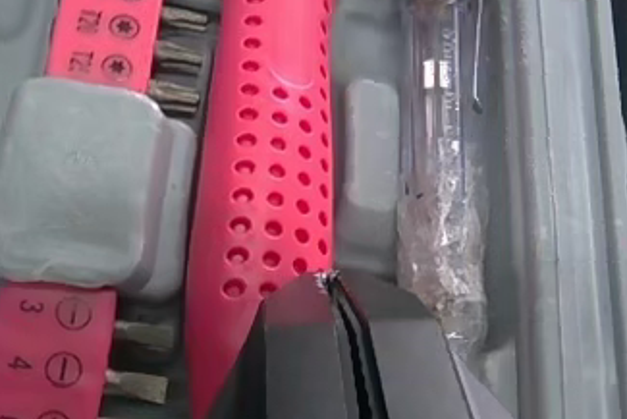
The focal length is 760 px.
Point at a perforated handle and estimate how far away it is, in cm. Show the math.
Pixel: (261, 114)
Opposite edges: (201, 149), (332, 157)
Span in pixels = √((332 − 201)² + (157 − 149)²) = 131 px
Actual span ≈ 2.1 cm
Depth = focal length × actual span / span in pixels = 760 × 2.1 / 131 = 12.2 cm
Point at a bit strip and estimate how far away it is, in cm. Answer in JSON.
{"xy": [70, 402], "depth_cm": 10.0}
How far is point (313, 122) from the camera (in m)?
0.122
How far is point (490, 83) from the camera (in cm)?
14.0
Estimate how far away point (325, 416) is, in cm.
6.5
